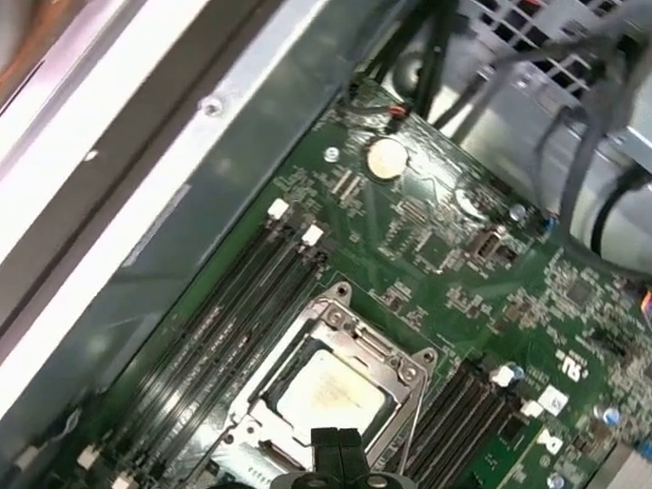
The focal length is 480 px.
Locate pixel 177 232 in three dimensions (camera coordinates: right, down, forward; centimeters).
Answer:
(-5.1, -0.4, 16.3)

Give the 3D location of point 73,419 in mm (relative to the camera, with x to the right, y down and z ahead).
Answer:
(-118, 81, 216)

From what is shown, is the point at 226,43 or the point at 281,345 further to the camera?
the point at 281,345

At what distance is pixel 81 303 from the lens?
0.299ft

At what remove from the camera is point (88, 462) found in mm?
215

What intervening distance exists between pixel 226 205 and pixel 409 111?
0.100 meters

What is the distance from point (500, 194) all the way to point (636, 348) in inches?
4.29

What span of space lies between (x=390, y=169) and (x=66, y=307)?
0.180 metres

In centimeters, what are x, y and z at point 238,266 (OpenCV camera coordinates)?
(-4.4, 1.1, 23.9)

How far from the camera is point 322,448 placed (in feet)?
0.448

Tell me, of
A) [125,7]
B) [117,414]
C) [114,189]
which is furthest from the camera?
[125,7]

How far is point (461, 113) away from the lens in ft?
0.883

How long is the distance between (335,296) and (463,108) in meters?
0.126

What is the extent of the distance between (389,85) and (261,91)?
0.185 meters

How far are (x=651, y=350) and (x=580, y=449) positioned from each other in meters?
0.064

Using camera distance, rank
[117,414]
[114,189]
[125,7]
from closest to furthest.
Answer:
[114,189], [117,414], [125,7]

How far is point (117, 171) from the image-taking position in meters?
0.092

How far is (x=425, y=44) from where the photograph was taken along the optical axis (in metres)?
0.267

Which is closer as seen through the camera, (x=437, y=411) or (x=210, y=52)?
(x=210, y=52)

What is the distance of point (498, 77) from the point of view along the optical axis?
0.883 ft

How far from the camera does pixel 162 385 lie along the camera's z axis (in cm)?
23.6

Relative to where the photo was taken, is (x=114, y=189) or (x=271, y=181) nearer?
(x=114, y=189)

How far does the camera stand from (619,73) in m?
0.184
